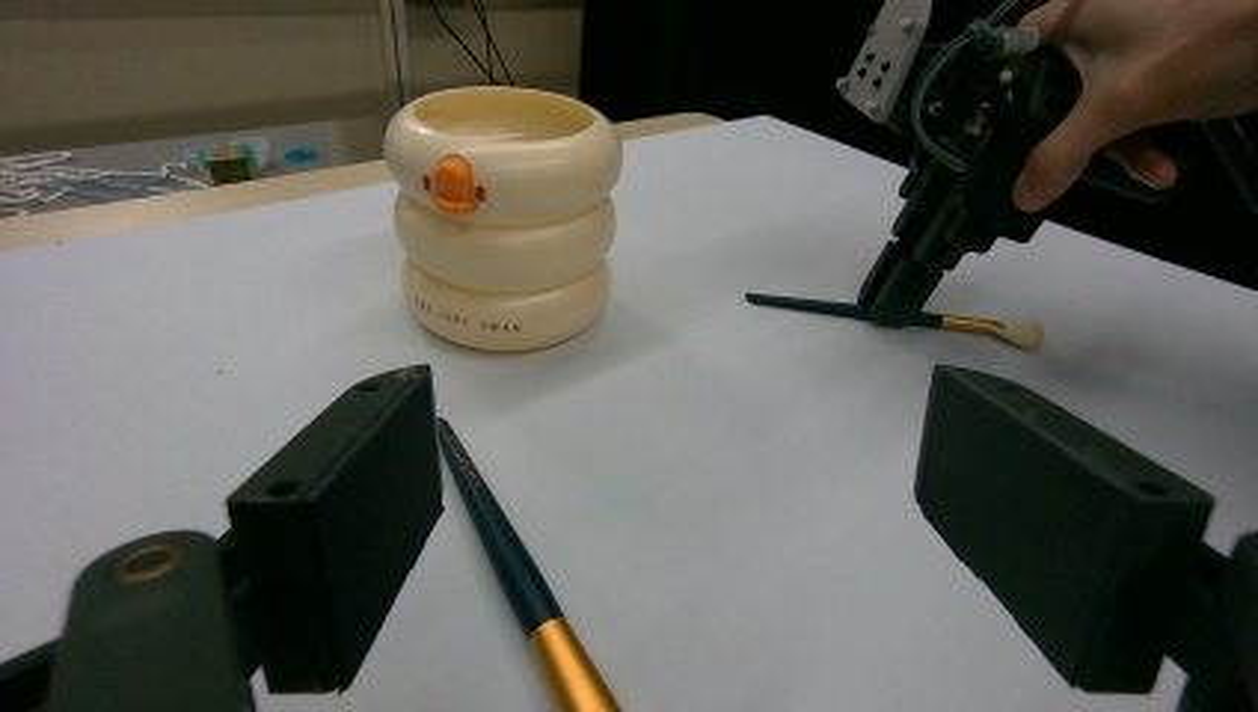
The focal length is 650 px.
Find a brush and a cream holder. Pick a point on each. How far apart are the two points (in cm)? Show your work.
Brush: at (1019, 333), depth ≈ 35.8 cm
Cream holder: at (505, 155), depth ≈ 24.8 cm
Difference in the image plane ≈ 27.3 cm
Depth difference = 35.8 − 24.8 = 11.0 cm
Total distance = √(difference in the image plane² + depth difference²) = √(27.3² + 11.0²) = 29.4 cm
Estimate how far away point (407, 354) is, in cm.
29.6
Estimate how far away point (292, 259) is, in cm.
35.6
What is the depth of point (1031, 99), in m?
0.258
